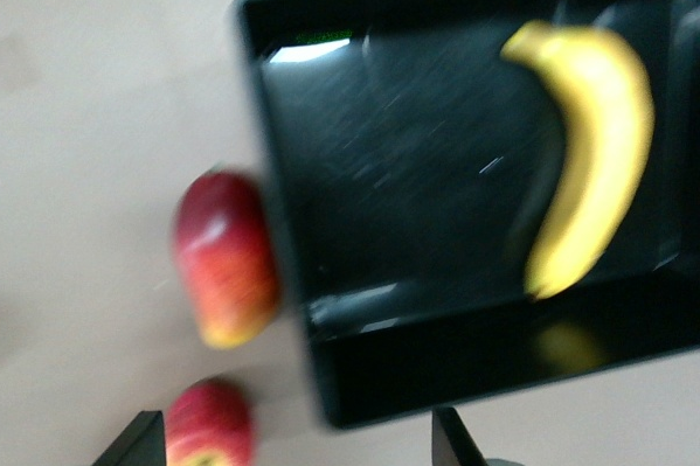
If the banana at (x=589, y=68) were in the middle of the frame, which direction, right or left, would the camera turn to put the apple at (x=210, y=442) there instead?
left
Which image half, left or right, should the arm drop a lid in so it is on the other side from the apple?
right
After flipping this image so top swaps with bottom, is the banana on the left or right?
right
